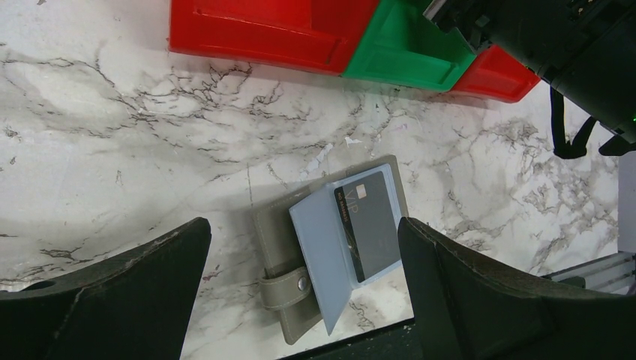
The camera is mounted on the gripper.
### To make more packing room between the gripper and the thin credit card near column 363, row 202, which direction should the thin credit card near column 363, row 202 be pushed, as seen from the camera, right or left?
right

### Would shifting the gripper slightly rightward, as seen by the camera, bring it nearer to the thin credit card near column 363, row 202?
yes

